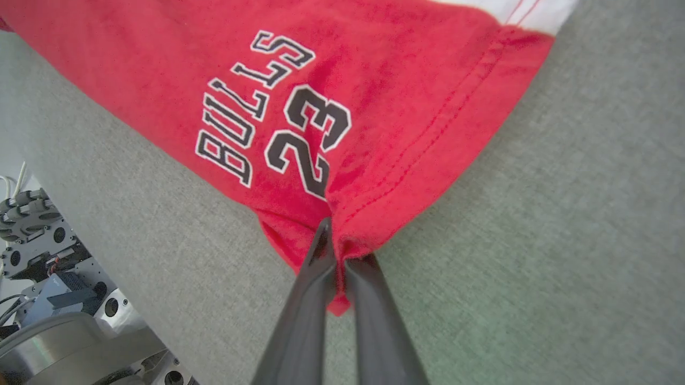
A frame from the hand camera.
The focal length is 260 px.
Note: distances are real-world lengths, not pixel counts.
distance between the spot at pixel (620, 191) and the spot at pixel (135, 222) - 23 cm
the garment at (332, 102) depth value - 12 cm
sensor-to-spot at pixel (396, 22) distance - 11 cm
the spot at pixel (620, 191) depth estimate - 10 cm
